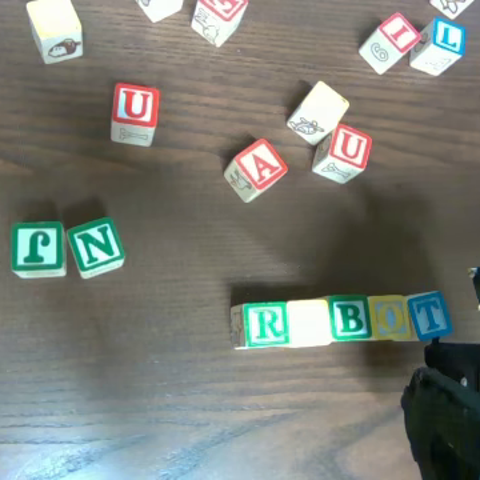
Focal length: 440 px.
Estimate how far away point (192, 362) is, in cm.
29.5
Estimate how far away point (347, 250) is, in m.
0.335
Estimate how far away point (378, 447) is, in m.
0.307
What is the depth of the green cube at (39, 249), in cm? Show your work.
Real span ≈ 3.1 cm
Edge pixels: (10, 251), (64, 248)
Span in pixels = √((64 − 10)² + (251 − 248)²) = 54 px
Depth = focal length × real span ÷ span in pixels = 440 × 3.1 ÷ 54 = 25.3 cm
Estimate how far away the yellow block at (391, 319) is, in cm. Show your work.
Real span ≈ 2.9 cm
Edge pixels: (389, 296), (394, 339)
Span in pixels = √((394 − 389)² + (339 − 296)²) = 43 px
Depth = focal length × real span ÷ span in pixels = 440 × 2.9 ÷ 43 = 29.7 cm
